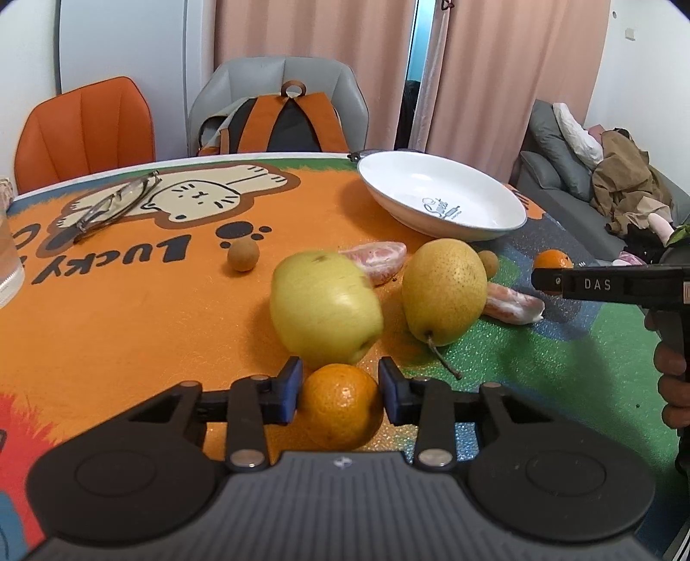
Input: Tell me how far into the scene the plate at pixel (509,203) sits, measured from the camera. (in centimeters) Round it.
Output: 35 cm.
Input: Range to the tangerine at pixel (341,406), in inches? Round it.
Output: 4 in.
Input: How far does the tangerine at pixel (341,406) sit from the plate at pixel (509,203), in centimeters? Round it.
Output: 35 cm.
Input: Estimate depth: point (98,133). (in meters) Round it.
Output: 0.68 m.
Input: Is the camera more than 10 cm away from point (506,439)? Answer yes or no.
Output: No.
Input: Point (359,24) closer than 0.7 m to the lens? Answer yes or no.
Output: No.
